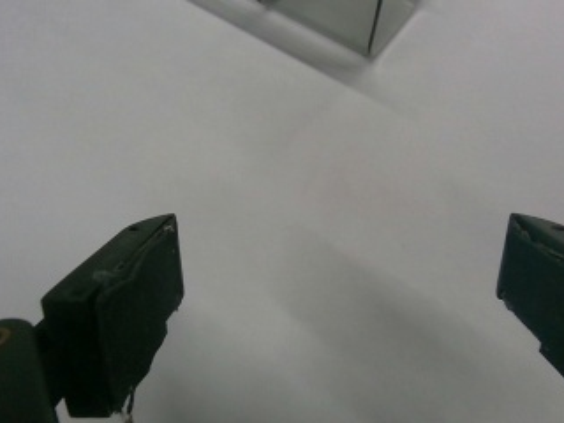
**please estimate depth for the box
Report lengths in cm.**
17.9 centimetres

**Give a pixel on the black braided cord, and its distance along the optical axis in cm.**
no black braided cord visible

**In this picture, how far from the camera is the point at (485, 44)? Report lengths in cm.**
18.0 centimetres

